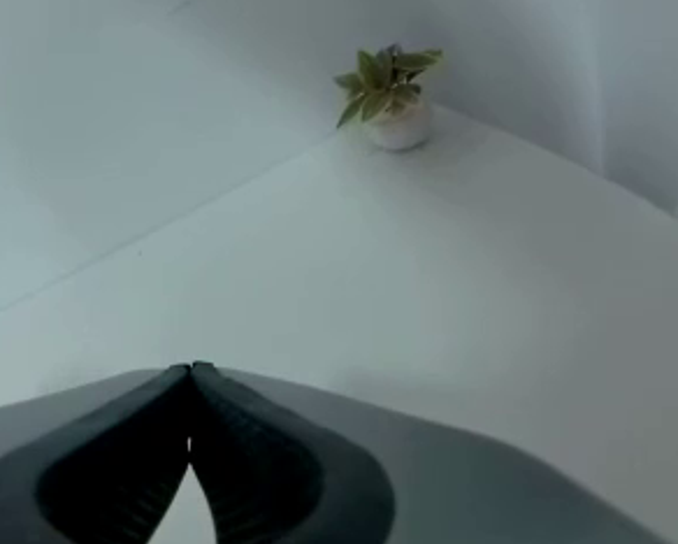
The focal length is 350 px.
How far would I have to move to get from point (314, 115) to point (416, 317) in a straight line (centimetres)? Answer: Roughly 25.9 cm
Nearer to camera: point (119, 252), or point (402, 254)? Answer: Point (402, 254)
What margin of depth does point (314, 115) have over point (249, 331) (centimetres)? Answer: Roughly 13.4 cm
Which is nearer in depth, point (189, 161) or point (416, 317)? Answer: Point (416, 317)
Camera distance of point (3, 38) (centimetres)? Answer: Roughly 19.1 cm
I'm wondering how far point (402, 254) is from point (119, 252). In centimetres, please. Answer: Roughly 33.6 cm
